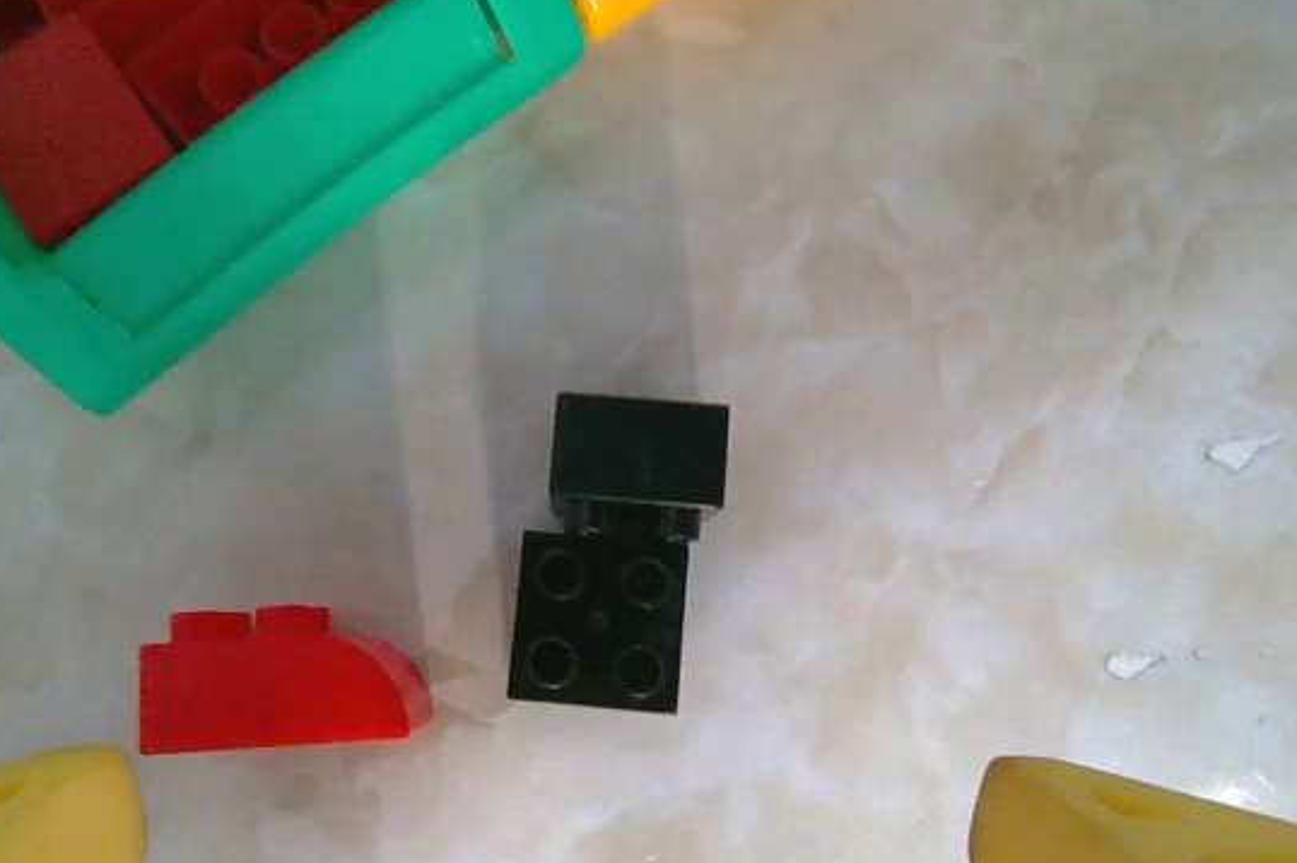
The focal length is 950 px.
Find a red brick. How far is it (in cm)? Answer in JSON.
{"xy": [278, 688], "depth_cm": 16.5}
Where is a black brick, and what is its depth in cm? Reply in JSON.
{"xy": [601, 625], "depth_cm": 17.6}
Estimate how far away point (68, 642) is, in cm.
19.8
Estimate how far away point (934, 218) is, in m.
0.211
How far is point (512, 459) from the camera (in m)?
0.203
